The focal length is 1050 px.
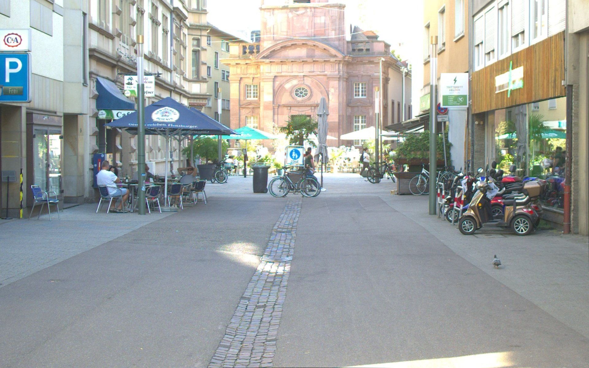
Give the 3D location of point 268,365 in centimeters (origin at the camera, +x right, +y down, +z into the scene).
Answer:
(-18, 141, 804)

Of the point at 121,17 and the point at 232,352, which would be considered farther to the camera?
the point at 121,17

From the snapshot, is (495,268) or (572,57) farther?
(572,57)

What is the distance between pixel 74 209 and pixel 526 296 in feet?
58.0

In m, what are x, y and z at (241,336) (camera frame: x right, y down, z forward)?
(-0.45, 1.37, 9.29)

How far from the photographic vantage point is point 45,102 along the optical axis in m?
25.1

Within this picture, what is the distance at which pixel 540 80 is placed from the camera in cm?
2267

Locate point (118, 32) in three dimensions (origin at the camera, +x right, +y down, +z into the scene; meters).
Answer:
(-5.64, -4.77, 34.06)

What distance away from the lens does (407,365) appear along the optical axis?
8.00 meters

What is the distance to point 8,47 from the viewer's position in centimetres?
2179

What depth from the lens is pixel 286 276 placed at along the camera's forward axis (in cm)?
1443

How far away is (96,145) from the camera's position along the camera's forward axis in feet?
102

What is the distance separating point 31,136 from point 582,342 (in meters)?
17.5

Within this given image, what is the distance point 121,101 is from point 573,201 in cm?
1654

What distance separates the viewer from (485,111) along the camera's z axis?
3020 centimetres

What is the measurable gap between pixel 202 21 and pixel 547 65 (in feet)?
123

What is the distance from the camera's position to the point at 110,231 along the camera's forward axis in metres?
20.8

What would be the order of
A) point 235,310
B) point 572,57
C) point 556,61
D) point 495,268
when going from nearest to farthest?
point 235,310
point 495,268
point 572,57
point 556,61

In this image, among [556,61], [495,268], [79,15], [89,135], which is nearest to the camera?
[495,268]

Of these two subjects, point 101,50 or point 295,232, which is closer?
point 295,232

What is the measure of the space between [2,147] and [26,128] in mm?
689

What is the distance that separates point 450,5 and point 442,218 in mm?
16335

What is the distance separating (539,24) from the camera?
2305 cm
